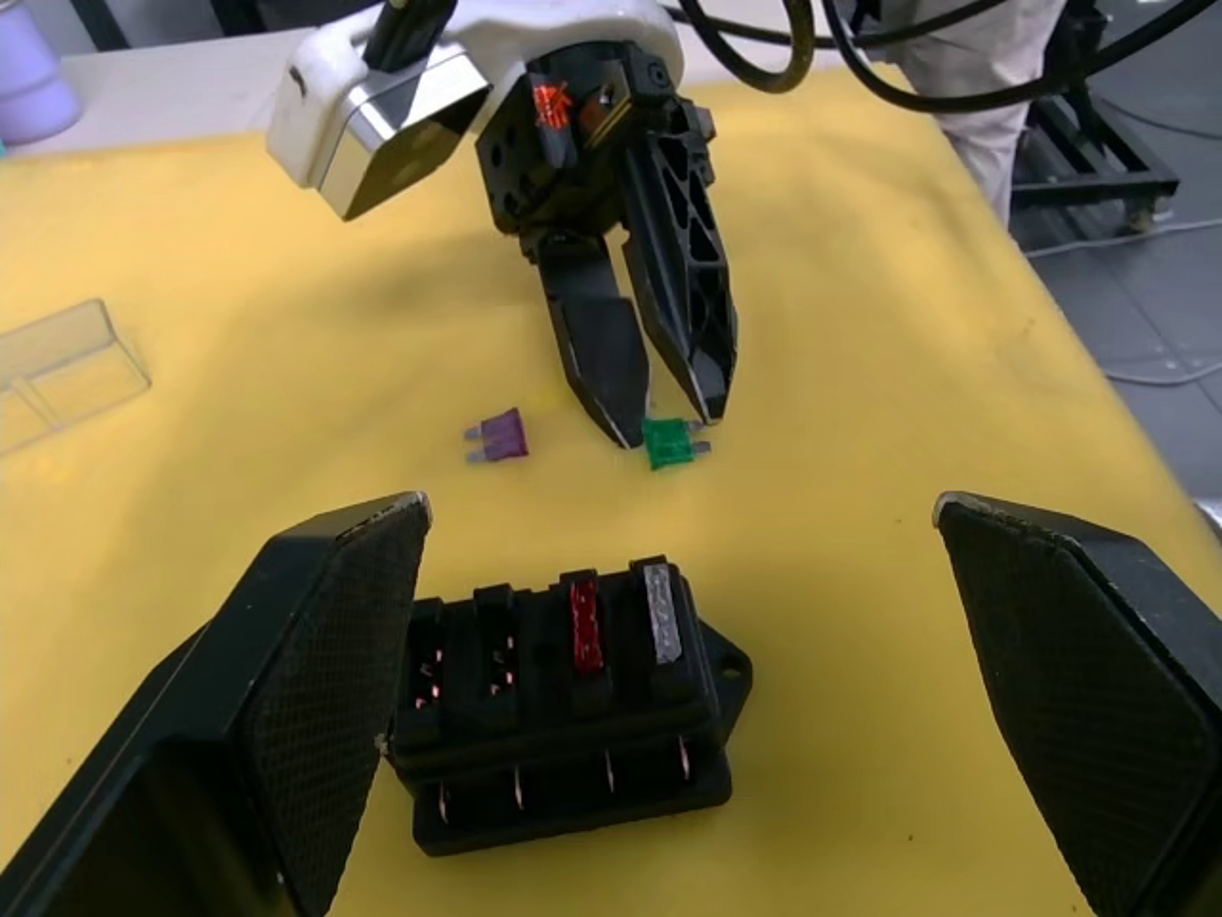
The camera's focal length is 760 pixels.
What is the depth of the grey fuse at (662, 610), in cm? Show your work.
Actual size ≈ 2.0 cm
Endpoints: (655, 566), (670, 661)
Apparent size = √((670 - 655)² + (661 - 566)²) = 96 px
Depth = focal length × actual size / apparent size = 760 × 2.0 / 96 = 15.8 cm
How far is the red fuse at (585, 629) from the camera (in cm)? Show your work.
Actual size ≈ 1.9 cm
Endpoints: (582, 581), (589, 673)
Apparent size = √((589 - 582)² + (673 - 581)²) = 92 px
Depth = focal length × actual size / apparent size = 760 × 1.9 / 92 = 15.7 cm
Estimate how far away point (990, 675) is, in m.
0.090
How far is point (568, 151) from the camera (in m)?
0.206
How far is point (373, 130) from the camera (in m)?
0.184
